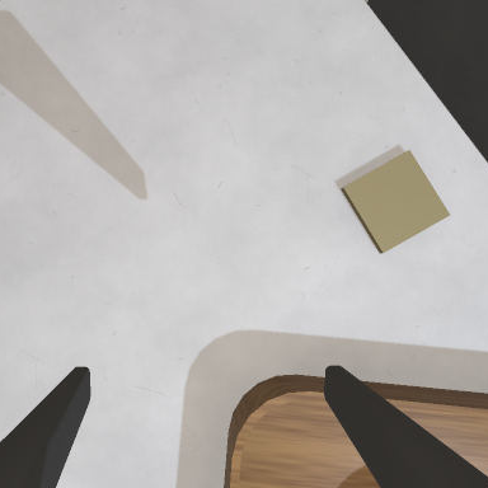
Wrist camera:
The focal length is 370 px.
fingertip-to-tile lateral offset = right 11.9 centimeters
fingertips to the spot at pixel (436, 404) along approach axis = 5.0 centimeters
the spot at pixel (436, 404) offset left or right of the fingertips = right 12.2 centimeters
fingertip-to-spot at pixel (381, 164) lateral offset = right 11.4 centimeters
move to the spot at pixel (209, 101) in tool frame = right 0.8 centimeters, then up 12.0 centimeters, then forward 12.5 centimeters
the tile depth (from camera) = 22.4 centimeters
